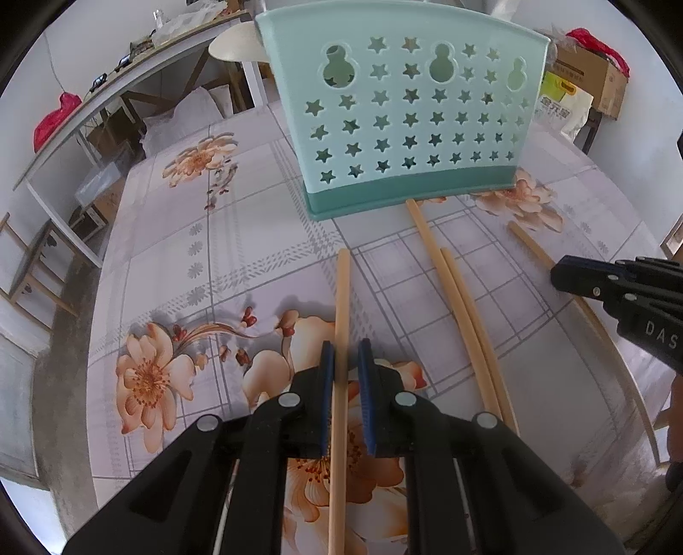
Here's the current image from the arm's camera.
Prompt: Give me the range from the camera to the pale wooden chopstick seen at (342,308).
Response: 14.3 cm

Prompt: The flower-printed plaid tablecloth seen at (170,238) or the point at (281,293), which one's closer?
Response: the point at (281,293)

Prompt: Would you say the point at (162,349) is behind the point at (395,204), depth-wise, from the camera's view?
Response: no

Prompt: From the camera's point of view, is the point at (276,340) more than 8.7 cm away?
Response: yes

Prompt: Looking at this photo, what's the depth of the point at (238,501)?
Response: 3.9 cm

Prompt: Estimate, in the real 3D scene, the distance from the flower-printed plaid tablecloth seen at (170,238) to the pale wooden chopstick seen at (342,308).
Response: 17.5 cm

